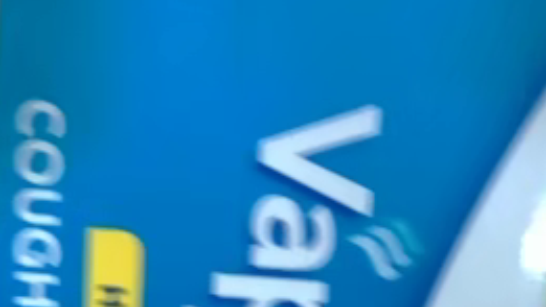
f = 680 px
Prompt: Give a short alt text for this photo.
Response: Blurry sideways close-up of blue packaging with white lettering

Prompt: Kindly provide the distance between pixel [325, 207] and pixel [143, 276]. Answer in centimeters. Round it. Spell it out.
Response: Two centimetres.

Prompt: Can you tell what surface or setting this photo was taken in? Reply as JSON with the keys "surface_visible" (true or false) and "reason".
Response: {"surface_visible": false, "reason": "The close-up view is almost filled by printed packaging"}

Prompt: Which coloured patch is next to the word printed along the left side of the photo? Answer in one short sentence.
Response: A yellow patch is next to the word "COUGH".

